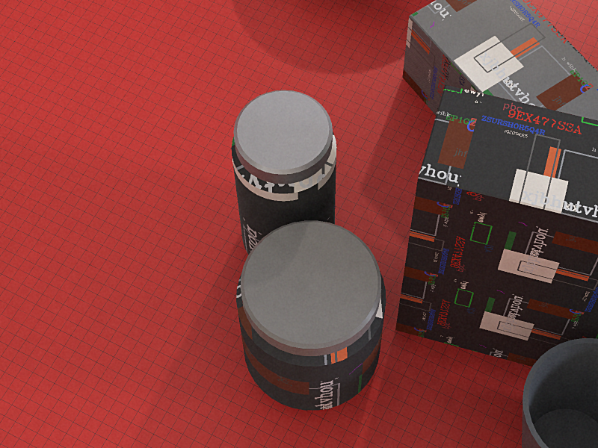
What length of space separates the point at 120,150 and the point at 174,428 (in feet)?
0.672

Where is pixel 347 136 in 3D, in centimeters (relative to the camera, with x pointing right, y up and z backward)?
(3.3, 6.1, -83.4)

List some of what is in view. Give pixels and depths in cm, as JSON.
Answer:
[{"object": "jar", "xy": [282, 163], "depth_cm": 66.9}]

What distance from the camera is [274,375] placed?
27.51 inches

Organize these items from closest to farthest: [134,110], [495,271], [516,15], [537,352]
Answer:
[495,271] < [537,352] < [516,15] < [134,110]

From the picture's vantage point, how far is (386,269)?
2.582ft

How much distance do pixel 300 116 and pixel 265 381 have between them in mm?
161

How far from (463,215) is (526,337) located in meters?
0.140

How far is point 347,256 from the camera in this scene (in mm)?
678

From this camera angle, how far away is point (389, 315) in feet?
2.533

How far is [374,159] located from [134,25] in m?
0.207

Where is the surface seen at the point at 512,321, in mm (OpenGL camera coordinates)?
(125, -57, -704)

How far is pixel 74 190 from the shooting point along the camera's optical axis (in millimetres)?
818

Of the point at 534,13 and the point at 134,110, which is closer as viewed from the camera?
the point at 534,13

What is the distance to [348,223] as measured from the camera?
80.3 centimetres

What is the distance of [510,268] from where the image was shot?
64.7cm

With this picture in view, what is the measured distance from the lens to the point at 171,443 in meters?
0.736

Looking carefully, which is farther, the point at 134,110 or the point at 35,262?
the point at 134,110
